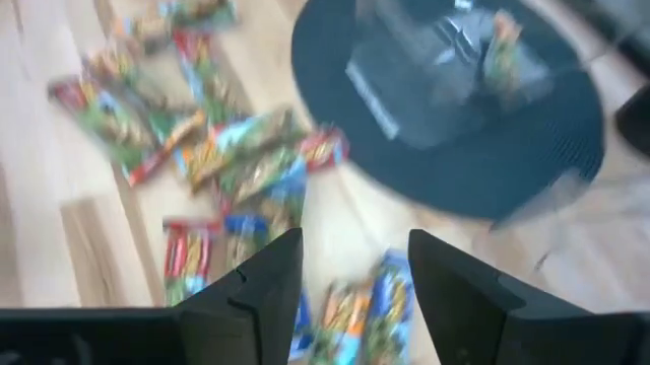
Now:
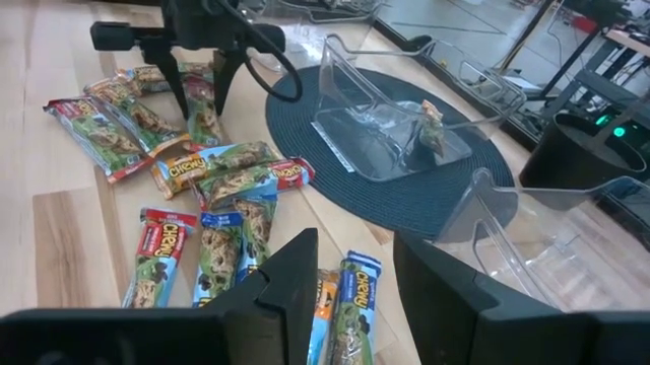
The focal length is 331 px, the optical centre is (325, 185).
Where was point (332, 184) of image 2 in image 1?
[373, 155]
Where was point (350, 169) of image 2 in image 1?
[393, 135]
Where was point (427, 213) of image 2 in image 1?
[482, 185]
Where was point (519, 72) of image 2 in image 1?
out of view
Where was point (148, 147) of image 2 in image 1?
[162, 136]
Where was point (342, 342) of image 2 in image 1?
[374, 361]
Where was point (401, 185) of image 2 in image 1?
[454, 147]
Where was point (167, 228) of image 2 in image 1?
[190, 240]
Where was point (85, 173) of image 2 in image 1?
[105, 175]
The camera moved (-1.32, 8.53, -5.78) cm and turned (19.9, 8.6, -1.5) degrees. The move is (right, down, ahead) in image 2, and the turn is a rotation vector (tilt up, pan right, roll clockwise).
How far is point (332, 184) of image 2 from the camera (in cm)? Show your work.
Same point in image 1: (373, 155)
Lens distortion: small
Corrected for the turn = (373, 155) rotated by (-19.9, -8.6, 1.5) degrees = (322, 273)
Disparity in y = 273 − 184 = 89 px
Pixels from centre = 273 − 185 = 88 px
Depth = (focal length × move down − pixels from centre × move ahead) ÷ disparity = (331 × 8.53 − 88 × (-5.78)) ÷ 89 = (2823.43 − (-508.64)) ÷ 89 = 3332.07 ÷ 89 = 37.4 cm
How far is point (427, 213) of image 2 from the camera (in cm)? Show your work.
Same point in image 1: (482, 185)
Lens distortion: small
Corrected for the turn = (482, 185) rotated by (-19.9, -8.6, 1.5) degrees = (431, 305)
Disparity in y = 305 − 213 = 92 px
Pixels from centre = 305 − 185 = 120 px
Depth = (focal length × move down − pixels from centre × move ahead) ÷ disparity = (331 × 8.53 − 120 × (-5.78)) ÷ 92 = (2823.43 − (-693.6)) ÷ 92 = 3517.03 ÷ 92 = 38.2 cm
